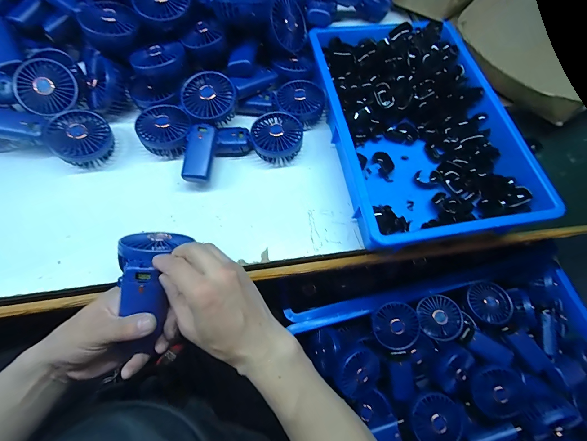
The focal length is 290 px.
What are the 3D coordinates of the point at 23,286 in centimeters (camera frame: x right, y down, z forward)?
(-37.2, 9.1, 39.3)

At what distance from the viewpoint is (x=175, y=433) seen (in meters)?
0.33

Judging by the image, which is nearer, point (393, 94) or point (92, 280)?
point (92, 280)

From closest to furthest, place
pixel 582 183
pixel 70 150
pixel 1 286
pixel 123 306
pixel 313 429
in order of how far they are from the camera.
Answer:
pixel 313 429 < pixel 123 306 < pixel 1 286 < pixel 70 150 < pixel 582 183

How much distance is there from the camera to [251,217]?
1.505 feet

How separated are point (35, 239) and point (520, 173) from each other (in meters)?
0.76

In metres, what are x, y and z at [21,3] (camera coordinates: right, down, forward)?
(-0.463, -0.368, 0.486)

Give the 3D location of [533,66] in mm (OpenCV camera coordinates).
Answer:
(577, -370, 687)

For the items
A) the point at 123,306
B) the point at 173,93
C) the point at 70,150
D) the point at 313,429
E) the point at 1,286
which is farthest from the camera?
the point at 173,93

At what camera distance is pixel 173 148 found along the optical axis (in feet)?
1.59

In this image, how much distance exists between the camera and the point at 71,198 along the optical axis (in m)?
0.45

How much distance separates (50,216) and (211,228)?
24.8cm

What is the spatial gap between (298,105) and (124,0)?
0.33 m

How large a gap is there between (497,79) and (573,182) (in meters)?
0.25

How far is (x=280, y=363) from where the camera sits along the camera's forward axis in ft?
0.86

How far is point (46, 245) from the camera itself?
422 millimetres

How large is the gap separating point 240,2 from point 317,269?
0.42 metres

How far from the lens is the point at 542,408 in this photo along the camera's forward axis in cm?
48.1

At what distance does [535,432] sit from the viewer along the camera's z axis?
0.49 metres

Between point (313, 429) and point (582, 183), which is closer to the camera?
point (313, 429)

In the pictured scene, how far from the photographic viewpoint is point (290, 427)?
0.25 meters

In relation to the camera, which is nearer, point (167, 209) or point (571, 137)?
point (167, 209)

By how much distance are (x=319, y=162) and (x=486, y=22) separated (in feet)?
1.91
